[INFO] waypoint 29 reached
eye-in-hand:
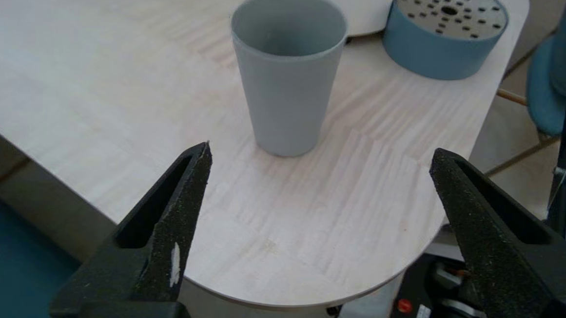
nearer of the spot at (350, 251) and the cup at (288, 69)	The cup at (288, 69).
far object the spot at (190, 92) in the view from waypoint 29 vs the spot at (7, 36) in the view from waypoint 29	The spot at (7, 36) in the view from waypoint 29.
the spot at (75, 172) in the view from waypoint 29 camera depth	29.7 centimeters.
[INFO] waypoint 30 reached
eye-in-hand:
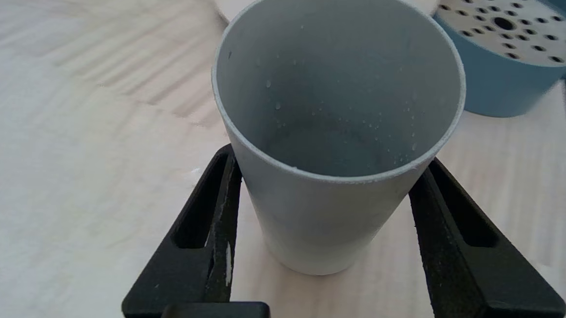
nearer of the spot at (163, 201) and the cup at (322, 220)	The cup at (322, 220).
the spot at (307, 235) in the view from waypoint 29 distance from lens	25.9 centimeters.
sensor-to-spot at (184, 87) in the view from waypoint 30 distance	26.7 centimeters.
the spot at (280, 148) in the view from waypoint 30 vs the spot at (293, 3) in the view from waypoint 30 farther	The spot at (280, 148) in the view from waypoint 30.
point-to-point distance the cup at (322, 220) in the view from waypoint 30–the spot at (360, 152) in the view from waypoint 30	7.1 centimeters.
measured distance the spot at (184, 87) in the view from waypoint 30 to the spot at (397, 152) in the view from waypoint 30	19.5 centimeters.
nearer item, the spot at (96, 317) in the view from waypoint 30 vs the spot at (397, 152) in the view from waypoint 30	The spot at (397, 152) in the view from waypoint 30.
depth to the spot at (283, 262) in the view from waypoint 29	24.6 centimeters.
